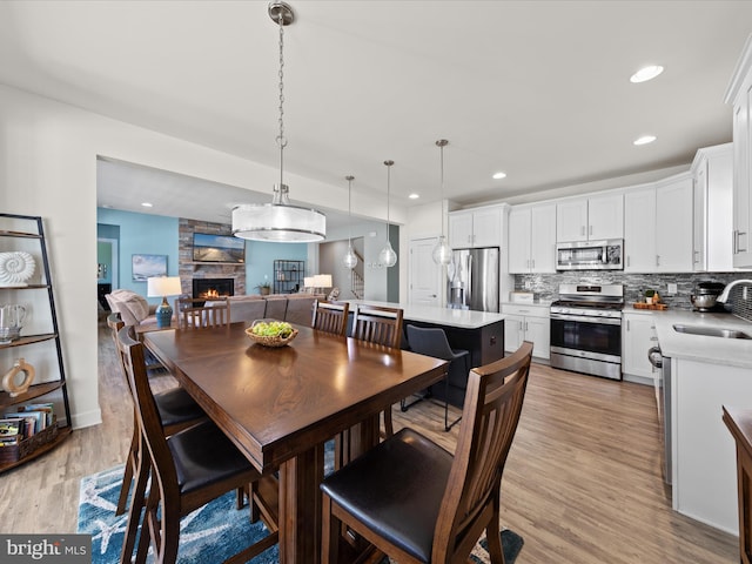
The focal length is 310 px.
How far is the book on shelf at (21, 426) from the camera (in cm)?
209.2
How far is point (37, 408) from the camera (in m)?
2.235
